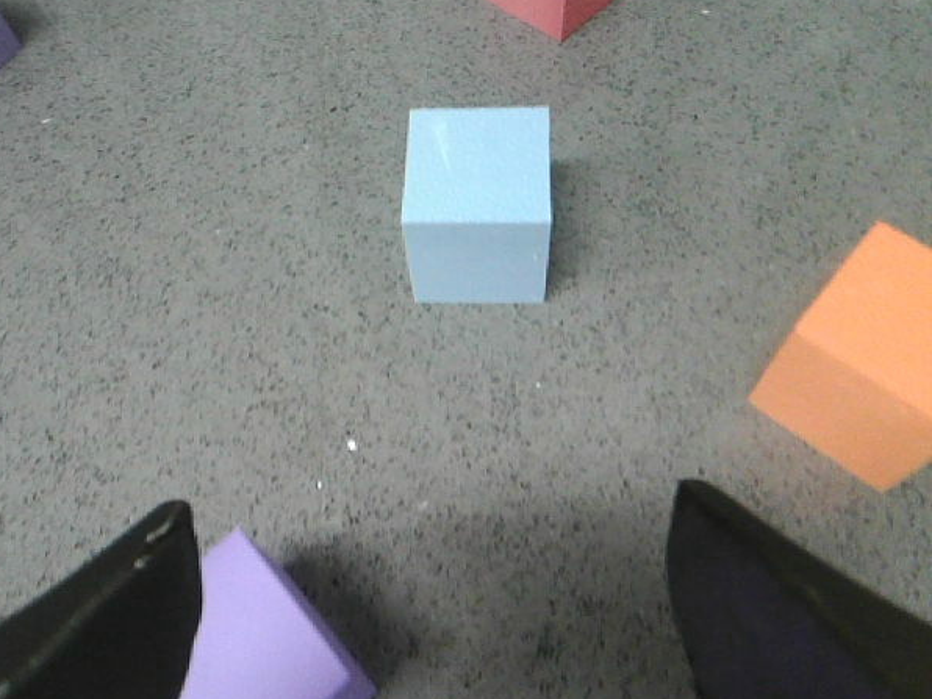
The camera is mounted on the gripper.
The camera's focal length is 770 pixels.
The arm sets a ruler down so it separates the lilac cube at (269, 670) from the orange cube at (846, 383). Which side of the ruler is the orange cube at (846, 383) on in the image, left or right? right
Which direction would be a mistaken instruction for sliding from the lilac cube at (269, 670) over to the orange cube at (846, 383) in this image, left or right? left
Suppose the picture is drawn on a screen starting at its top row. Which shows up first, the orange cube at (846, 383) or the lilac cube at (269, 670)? the orange cube
